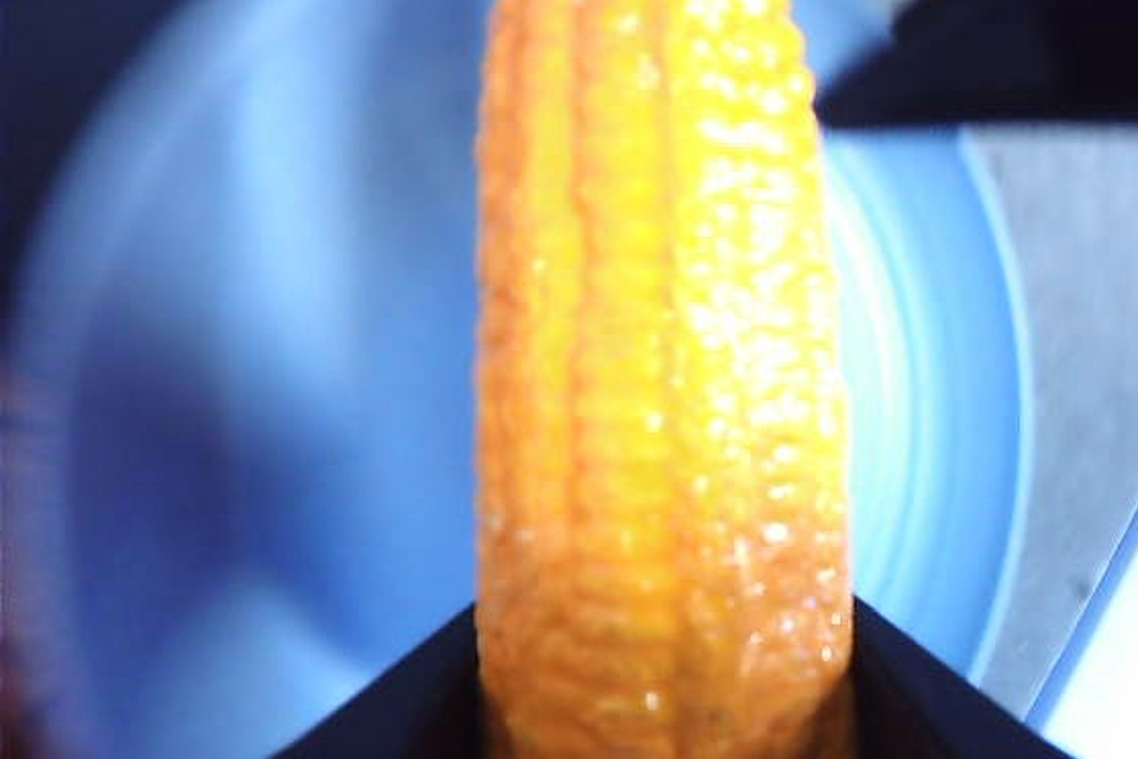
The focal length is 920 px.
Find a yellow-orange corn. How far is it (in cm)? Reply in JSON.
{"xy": [663, 613], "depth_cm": 8.9}
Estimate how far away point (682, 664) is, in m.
0.09
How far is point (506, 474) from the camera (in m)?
0.10
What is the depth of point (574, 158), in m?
0.10
